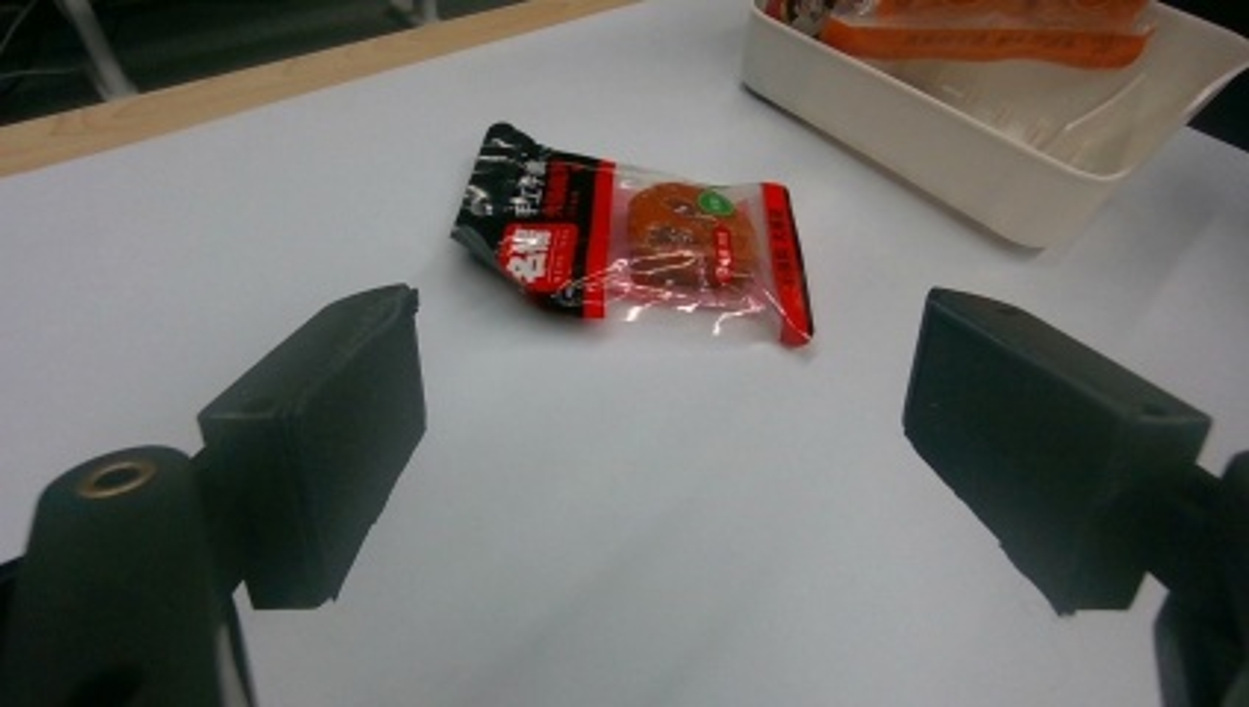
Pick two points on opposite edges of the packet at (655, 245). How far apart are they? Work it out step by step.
True span: about 15.4 cm
Opposite edges: (464, 203), (801, 277)
Span in pixels = sqrt((801 - 464)^2 + (277 - 203)^2) = 345 px
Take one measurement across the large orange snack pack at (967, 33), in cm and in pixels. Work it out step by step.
True span: about 17.8 cm
Opposite edges: (808, 33), (1150, 33)
Span in pixels = 1150 - 808 = 342 px
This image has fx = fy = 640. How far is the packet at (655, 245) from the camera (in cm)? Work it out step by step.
Depth = focal length * true span / span in pixels = 640 * 15.4 / 345 = 28.6 cm
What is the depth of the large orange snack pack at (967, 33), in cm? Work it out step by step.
Depth = focal length * true span / span in pixels = 640 * 17.8 / 342 = 33.3 cm
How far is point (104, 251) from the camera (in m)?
0.255
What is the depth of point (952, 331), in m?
0.088
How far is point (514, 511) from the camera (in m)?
0.208
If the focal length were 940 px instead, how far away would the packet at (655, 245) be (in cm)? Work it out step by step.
Depth = focal length * true span / span in pixels = 940 * 15.4 / 345 = 42.0 cm
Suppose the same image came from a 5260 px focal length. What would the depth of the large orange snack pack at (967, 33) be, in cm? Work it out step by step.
Depth = focal length * true span / span in pixels = 5260 * 17.8 / 342 = 273.8 cm
